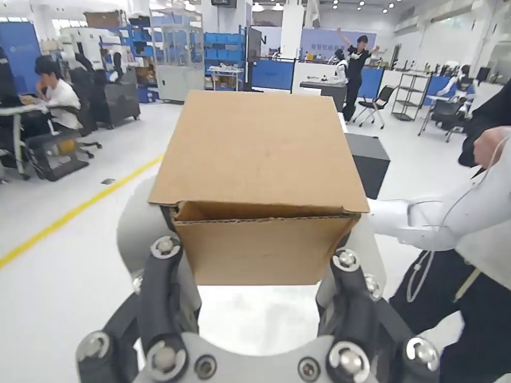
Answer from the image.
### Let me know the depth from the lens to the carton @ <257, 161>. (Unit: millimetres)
107 mm.

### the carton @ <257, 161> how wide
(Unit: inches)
3.3 in.

